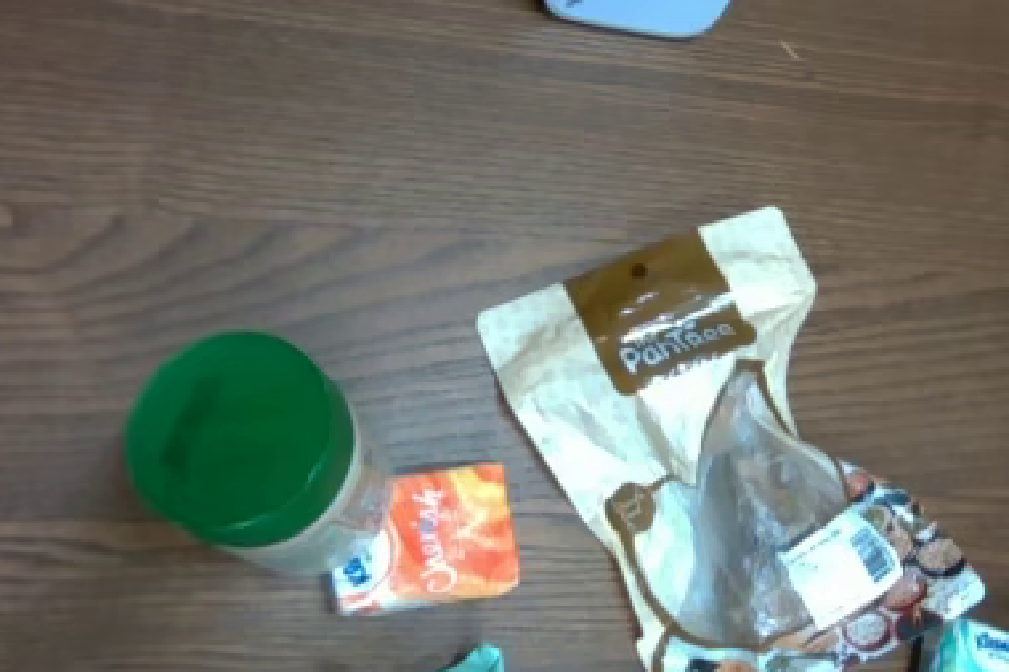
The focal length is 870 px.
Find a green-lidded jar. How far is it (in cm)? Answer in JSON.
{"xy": [250, 455], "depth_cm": 26.5}
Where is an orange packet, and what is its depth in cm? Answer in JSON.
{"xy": [439, 559], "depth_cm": 34.2}
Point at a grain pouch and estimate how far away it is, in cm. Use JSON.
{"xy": [792, 569], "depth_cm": 37.7}
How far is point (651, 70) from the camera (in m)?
0.426
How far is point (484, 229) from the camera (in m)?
0.391
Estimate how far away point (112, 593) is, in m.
0.330
